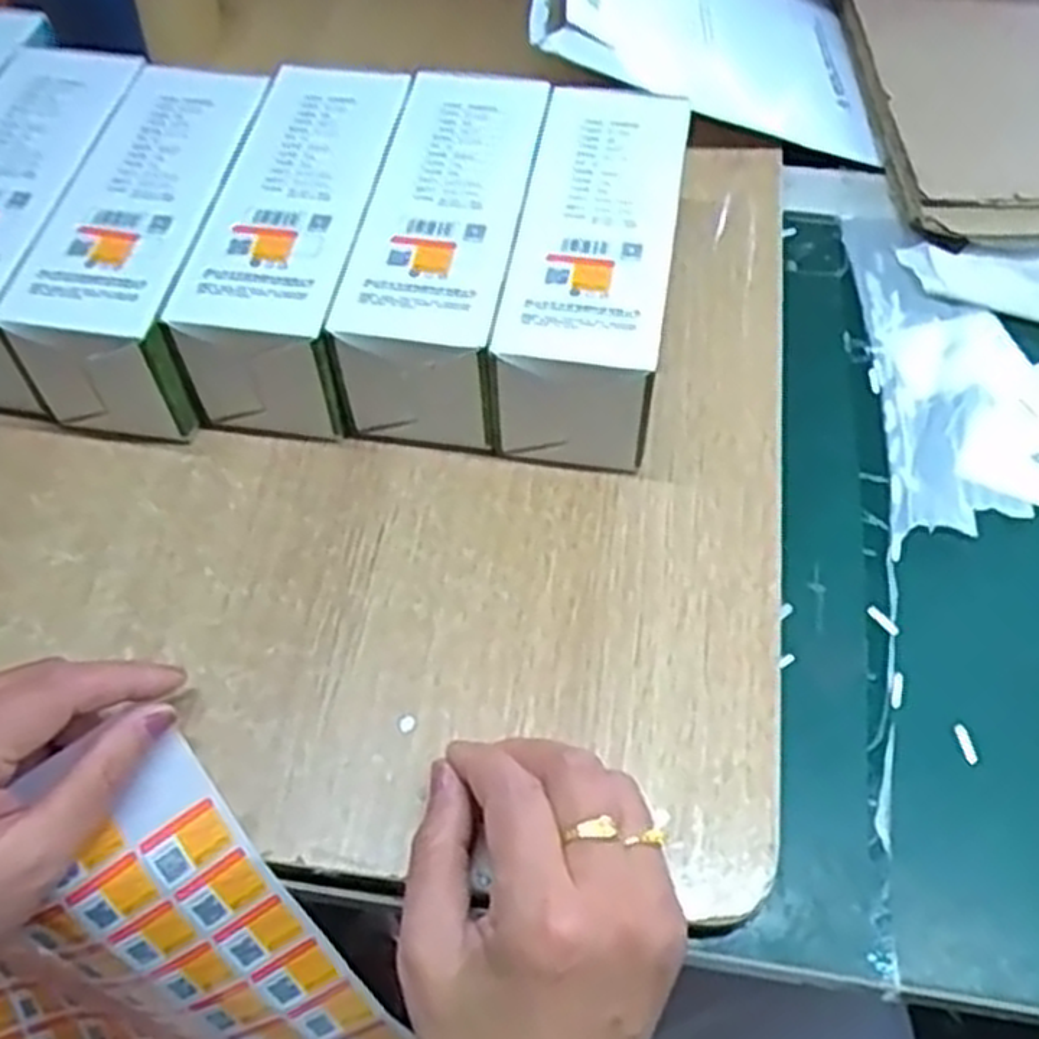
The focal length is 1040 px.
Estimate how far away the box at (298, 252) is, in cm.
48.7
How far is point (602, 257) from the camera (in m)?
0.455
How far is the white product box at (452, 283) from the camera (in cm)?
49.0
